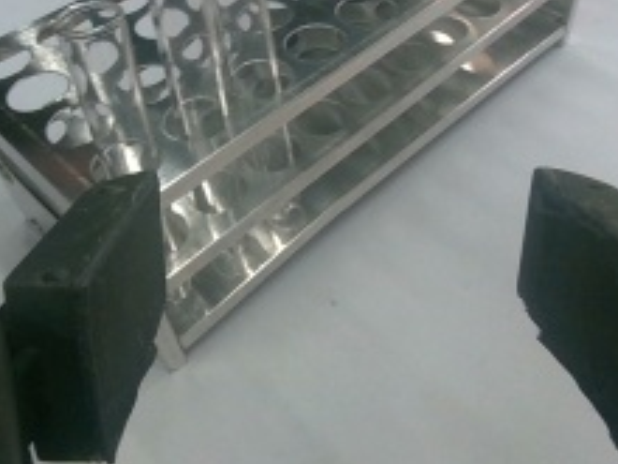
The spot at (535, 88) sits 27.8 cm from the camera.
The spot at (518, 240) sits 22.5 cm from the camera.
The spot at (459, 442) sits 17.9 cm from the camera.
